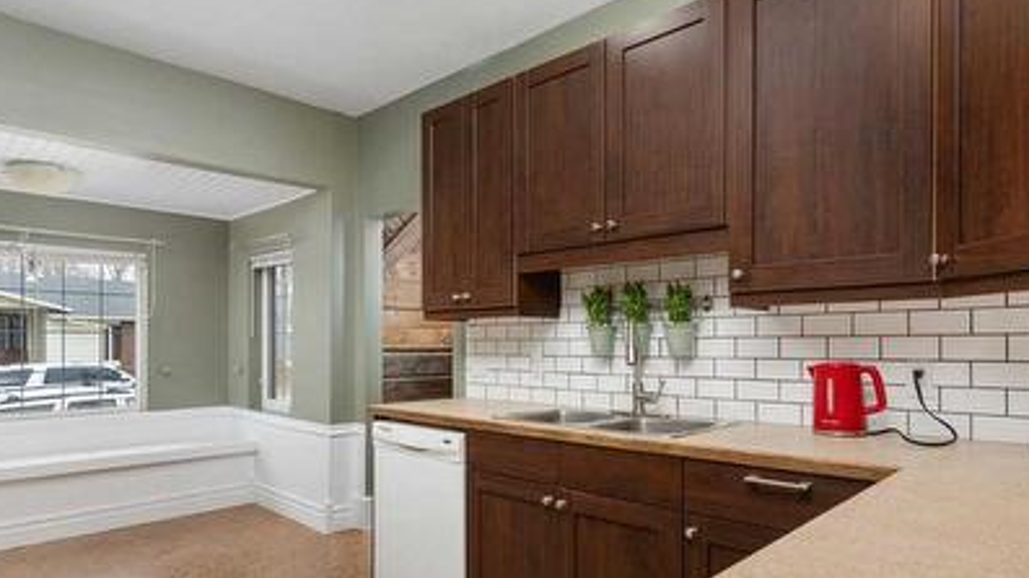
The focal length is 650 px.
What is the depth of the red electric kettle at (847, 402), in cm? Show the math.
Edge pixels: (812, 397), (887, 397)
Real size ~ 22.6 cm
Size in the image = 887 - 812 = 75 px
Depth = focal length * real size / size in the image = 650 * 22.6 / 75 = 195.9 cm
